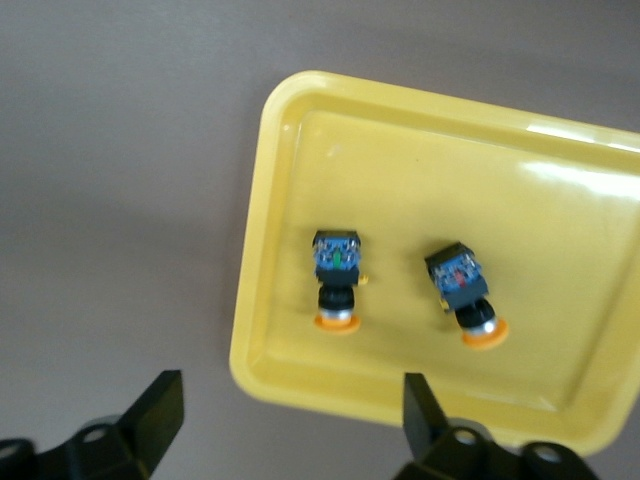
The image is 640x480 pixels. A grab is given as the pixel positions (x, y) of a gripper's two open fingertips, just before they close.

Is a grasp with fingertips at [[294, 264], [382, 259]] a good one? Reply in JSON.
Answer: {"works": true}

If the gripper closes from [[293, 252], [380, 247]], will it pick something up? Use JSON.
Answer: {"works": true}

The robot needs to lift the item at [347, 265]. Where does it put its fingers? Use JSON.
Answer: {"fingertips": [[304, 277], [371, 277]]}

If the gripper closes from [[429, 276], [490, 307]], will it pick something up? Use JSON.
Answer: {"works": false, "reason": "too_narrow"}

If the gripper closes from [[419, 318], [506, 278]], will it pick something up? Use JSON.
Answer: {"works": true}

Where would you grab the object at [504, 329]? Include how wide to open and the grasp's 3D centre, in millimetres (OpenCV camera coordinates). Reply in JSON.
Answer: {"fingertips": [[427, 307], [494, 276]], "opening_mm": 59, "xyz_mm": [114, 42, 318]}

